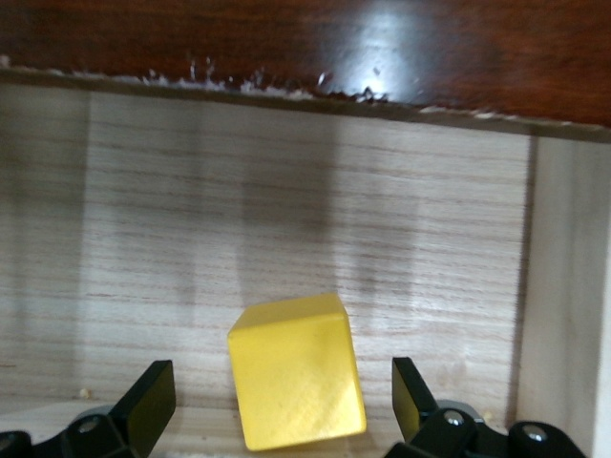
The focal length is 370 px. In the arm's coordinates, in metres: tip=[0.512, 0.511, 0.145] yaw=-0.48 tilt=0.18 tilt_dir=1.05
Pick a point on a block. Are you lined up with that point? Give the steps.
Block: at (299, 370)
Where the gripper would land: (283, 364)
Error right in the image ≈ 0.008 m
Error up in the image ≈ 0.003 m
Image right, in the arm's axes = (cos(yaw), sin(yaw)) = (cos(-0.48), sin(-0.48)) = (0.887, -0.462)
Image up, in the arm's axes = (-sin(yaw), cos(yaw)) = (0.462, 0.887)
Move = error right × image right + error up × image up = 0.008 × (0.887, -0.462) + 0.003 × (0.462, 0.887) = (0.008, -0.001) m
Target = tip + move = (0.512, 0.511) + (0.008, -0.001) = (0.520, 0.510) m
Distance to move = √(0.008² + (-0.001)²) = 0.008 m
Lined up (within 0.02 m)? 0.008 < 0.02, so yes
